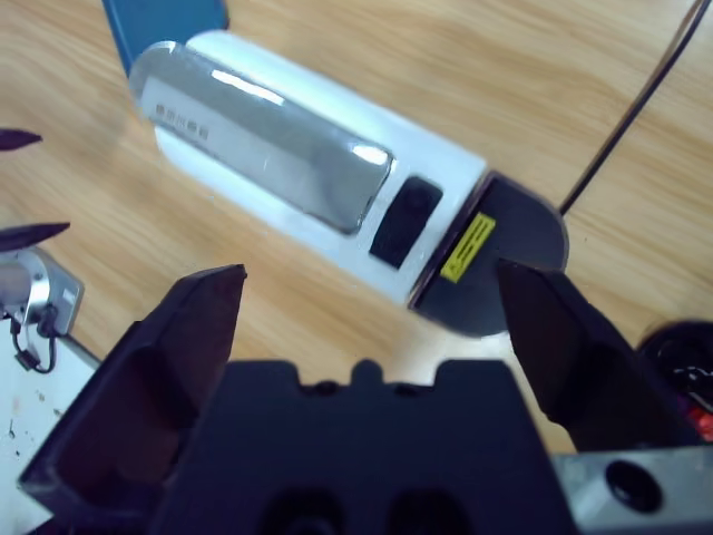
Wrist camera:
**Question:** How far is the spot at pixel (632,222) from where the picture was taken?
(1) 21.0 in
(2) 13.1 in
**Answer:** 2

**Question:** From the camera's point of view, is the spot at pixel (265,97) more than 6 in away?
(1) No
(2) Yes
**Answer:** 2

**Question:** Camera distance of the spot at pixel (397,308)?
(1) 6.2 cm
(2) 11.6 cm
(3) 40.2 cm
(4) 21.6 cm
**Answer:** 3

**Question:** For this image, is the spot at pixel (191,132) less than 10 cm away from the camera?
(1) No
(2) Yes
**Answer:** 1

